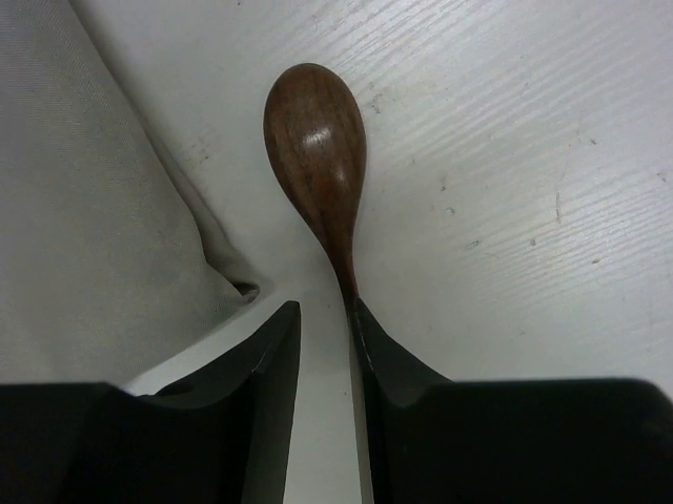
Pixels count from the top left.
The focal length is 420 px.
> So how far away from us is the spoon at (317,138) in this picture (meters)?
The spoon at (317,138) appears at a camera distance of 0.125m.
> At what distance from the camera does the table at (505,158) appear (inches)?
In this image, the depth of the table at (505,158) is roughly 5.2in.
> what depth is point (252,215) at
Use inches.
Point (252,215) sits 5.9in from the camera.
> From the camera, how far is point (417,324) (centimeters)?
The range from the camera to point (417,324) is 15.5cm.
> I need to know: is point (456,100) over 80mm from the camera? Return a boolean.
true
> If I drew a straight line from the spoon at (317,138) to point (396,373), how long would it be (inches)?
The Euclidean distance from the spoon at (317,138) to point (396,373) measures 2.9in.
